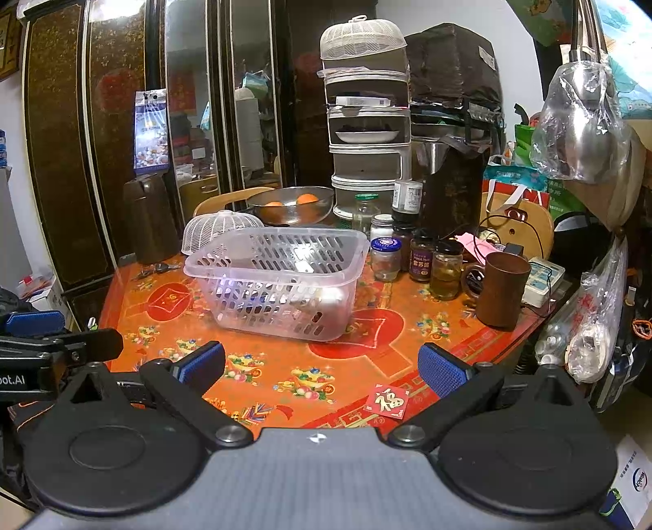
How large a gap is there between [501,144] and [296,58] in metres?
1.065

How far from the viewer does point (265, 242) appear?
1.957ft

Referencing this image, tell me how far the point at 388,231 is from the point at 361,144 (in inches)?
10.11

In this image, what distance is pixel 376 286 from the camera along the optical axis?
0.620 meters

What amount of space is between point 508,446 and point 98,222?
1.475m

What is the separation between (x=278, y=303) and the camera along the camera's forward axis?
0.445 m

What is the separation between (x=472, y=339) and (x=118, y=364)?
0.604 m

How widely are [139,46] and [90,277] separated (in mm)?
1076

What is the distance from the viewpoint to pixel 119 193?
1.061 metres

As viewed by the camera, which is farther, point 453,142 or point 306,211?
point 306,211

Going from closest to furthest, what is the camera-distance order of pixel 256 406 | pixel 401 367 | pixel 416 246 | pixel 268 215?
1. pixel 256 406
2. pixel 401 367
3. pixel 416 246
4. pixel 268 215

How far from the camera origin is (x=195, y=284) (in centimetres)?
67.6

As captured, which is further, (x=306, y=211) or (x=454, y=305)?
(x=306, y=211)

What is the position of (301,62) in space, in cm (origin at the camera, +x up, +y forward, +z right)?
(104.8, 125.2, -10.8)

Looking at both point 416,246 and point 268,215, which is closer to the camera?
point 416,246

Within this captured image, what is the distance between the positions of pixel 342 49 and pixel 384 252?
531mm

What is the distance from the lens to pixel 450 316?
50.6 centimetres

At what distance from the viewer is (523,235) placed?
2.830 feet

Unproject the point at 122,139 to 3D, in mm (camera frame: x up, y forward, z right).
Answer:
(560, 979, -843)

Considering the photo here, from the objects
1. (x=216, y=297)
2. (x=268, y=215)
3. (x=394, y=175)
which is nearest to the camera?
(x=216, y=297)

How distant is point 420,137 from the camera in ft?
3.430

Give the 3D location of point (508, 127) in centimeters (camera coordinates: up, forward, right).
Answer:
(65.5, 106.7, 83.6)

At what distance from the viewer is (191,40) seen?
3.177 ft
